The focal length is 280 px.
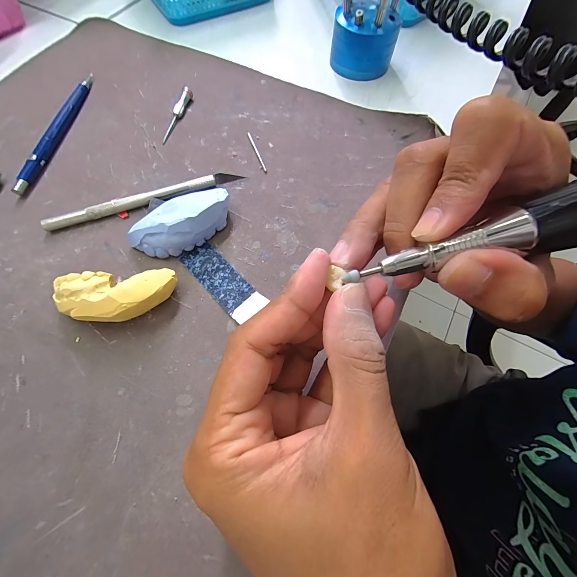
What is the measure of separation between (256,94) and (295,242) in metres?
0.160

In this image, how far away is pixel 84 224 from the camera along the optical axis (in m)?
0.192

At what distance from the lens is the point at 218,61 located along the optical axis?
0.267m

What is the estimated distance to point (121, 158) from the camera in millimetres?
218

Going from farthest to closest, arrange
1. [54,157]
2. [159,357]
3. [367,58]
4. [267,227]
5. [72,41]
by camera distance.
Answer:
[72,41] → [367,58] → [54,157] → [267,227] → [159,357]

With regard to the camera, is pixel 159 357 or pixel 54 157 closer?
pixel 159 357

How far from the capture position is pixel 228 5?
0.305 m

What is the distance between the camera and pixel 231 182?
20.8 cm

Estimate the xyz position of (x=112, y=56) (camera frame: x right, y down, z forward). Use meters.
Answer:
(-0.170, -0.225, 0.271)

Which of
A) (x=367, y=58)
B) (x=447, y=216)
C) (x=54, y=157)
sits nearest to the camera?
(x=447, y=216)

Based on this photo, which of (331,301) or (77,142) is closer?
(331,301)

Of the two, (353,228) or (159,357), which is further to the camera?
(159,357)

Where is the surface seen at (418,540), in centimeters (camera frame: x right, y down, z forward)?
(3.5, 6.8, 7.5)

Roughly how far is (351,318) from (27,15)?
1.611ft

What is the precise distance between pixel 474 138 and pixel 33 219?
259mm

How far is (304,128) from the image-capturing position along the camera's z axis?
0.234 meters

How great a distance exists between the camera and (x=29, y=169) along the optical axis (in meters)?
0.204

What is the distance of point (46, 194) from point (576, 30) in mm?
1534

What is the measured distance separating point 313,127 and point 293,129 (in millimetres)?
17

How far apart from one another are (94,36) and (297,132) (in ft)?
0.799

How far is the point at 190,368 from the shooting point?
0.509 ft

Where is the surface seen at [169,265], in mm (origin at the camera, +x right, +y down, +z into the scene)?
(-77, -15, 181)

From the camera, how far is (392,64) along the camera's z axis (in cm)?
27.4
